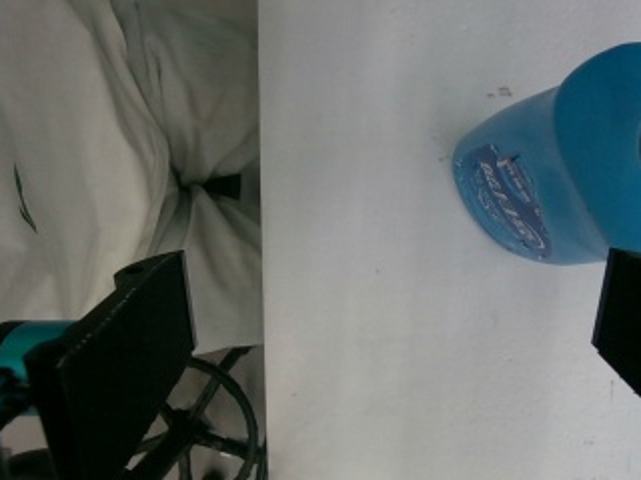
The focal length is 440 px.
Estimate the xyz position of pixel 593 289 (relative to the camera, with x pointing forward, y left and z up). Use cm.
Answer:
(28.3, -18.5, -3.3)

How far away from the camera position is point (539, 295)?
287 mm

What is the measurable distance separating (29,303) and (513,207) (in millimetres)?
406

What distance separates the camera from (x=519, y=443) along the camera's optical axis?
293 millimetres

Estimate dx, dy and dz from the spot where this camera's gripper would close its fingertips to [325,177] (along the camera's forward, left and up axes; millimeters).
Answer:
(186, 12, 49)

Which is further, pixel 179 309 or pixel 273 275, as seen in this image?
pixel 273 275

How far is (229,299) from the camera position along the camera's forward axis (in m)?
0.46

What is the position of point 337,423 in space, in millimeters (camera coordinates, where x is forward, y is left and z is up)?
(306, -12, -129)

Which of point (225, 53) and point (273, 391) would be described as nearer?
point (273, 391)

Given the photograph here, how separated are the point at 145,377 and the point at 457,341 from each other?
25.3 centimetres

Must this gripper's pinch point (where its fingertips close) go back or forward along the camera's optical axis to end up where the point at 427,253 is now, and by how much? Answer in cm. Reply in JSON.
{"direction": "forward", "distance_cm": 18.2}

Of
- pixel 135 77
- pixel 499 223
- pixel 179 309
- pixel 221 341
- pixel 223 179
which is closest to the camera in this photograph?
pixel 179 309

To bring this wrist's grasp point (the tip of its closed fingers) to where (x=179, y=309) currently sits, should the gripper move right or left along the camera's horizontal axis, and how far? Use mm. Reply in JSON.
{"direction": "left", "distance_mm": 45}

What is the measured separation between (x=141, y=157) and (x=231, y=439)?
0.76 metres

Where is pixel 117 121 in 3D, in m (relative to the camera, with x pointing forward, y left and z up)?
(0.387, 0.176, 0.104)

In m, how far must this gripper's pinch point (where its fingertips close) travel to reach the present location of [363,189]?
0.19

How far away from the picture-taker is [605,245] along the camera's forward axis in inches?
5.30

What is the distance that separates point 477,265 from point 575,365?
97 millimetres

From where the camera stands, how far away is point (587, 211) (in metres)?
0.13

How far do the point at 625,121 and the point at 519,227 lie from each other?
94 mm

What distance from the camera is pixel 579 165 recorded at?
0.13 metres

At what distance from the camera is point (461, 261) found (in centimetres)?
29.1

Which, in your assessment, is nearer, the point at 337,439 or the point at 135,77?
the point at 337,439

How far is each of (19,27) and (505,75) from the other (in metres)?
0.35

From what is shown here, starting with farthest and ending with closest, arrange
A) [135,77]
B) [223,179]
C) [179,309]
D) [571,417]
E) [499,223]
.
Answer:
[223,179]
[135,77]
[571,417]
[499,223]
[179,309]

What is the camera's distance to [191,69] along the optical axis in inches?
16.22

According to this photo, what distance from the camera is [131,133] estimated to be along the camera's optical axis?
1.304 feet
